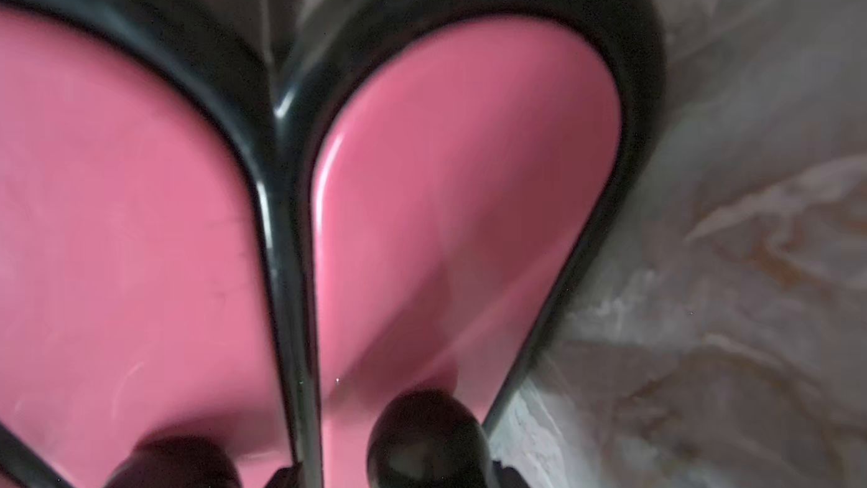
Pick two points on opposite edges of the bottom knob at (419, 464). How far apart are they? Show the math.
Real size: about 2.6 cm
Edge pixels: (367, 468), (485, 460)
Apparent size = sqrt((485 - 367)^2 + (468 - 460)^2) = 118 px
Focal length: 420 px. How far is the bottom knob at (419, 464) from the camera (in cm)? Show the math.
Distance = focal length * real size / apparent size = 420 * 2.6 / 118 = 9.3 cm
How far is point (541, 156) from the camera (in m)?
0.064
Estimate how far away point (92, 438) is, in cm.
8.6
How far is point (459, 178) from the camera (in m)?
0.063
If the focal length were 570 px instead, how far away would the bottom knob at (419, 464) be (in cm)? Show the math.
Distance = focal length * real size / apparent size = 570 * 2.6 / 118 = 12.6 cm
